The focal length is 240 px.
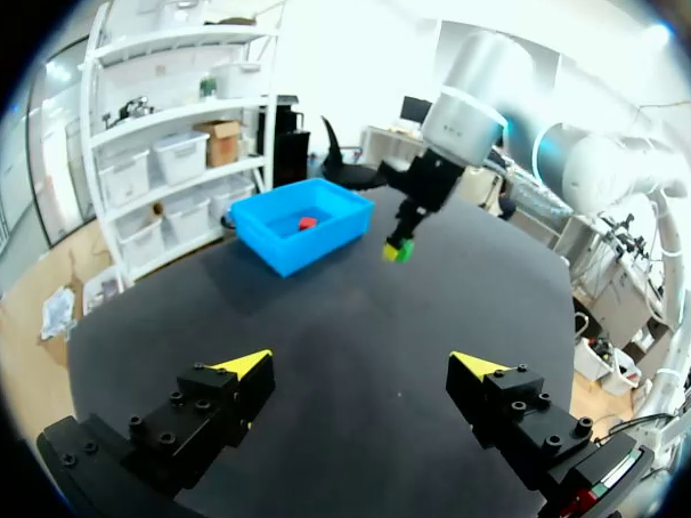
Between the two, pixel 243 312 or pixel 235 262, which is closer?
pixel 243 312

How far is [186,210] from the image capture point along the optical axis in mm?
1192

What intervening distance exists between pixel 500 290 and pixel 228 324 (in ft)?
1.630

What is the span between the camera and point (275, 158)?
64.32 inches

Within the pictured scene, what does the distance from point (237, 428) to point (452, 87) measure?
1.177ft

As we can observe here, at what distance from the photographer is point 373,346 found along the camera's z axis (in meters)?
0.296

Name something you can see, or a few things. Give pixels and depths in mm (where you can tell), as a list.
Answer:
- blue plastic box (285,253): 351 mm
- red cube (308,224)

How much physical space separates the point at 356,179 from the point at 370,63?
1.815 m

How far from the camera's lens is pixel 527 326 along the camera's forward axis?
34.8 cm

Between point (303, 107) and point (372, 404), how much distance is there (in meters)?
2.379

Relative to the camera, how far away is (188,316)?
11.01 inches

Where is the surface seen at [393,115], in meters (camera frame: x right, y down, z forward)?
(0.638, -1.990, 2.863)

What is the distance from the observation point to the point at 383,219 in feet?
1.901

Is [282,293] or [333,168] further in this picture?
[333,168]

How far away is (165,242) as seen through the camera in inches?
47.26

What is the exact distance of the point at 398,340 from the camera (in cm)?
30.8

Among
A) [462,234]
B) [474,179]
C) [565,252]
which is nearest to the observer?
[462,234]

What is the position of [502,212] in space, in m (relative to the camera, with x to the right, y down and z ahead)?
(1.509, -0.464, 1.948)
